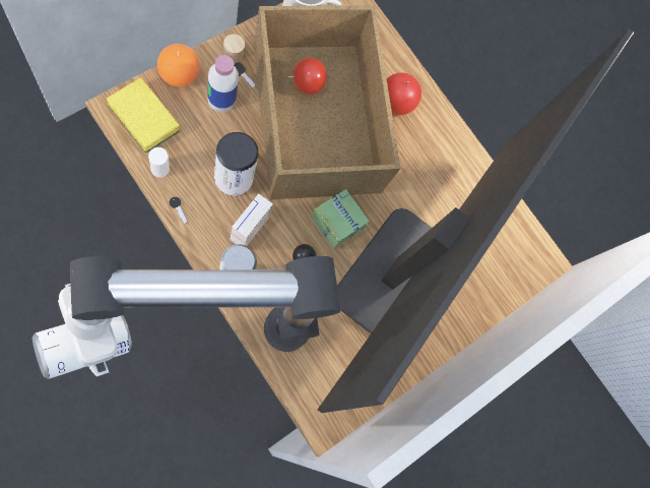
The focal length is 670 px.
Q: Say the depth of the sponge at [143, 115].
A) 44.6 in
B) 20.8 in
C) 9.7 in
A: A
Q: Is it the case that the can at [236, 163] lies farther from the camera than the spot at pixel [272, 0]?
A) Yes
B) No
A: B
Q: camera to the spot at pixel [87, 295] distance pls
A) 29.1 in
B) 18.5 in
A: A
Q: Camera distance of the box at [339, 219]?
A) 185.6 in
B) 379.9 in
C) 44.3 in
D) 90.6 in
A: C
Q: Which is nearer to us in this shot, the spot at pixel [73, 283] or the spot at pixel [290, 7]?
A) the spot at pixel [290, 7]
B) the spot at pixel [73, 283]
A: B
